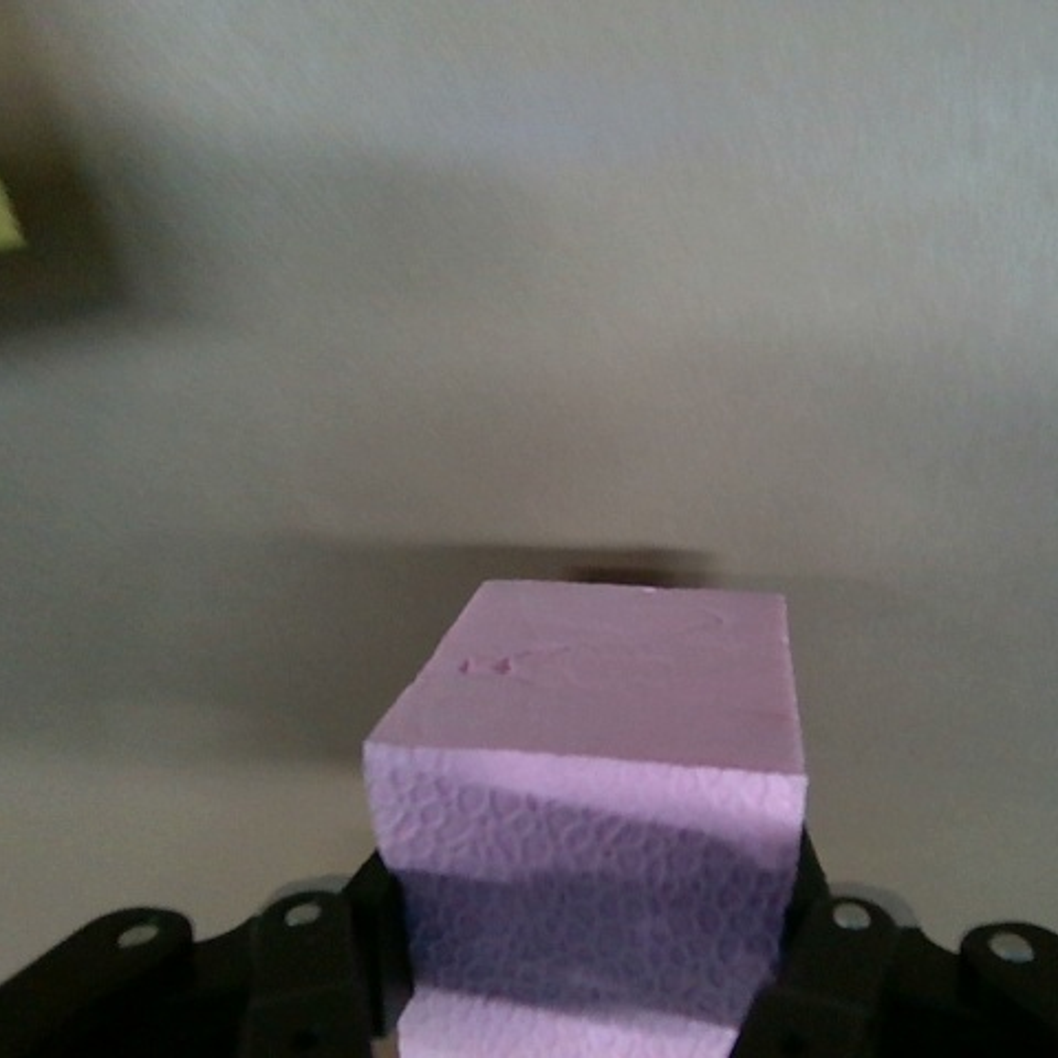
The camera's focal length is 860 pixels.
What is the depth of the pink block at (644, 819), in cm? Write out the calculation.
Real span ~ 5.9 cm
Opposite edges: (372, 817), (800, 821)
Apparent span = sqrt((800 - 372)**2 + (821 - 817)**2) = 428 px
Depth = focal length * real span / apparent span = 860 * 5.9 / 428 = 11.9 cm
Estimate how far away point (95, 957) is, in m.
0.102
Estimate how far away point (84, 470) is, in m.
0.187
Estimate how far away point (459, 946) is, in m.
0.125
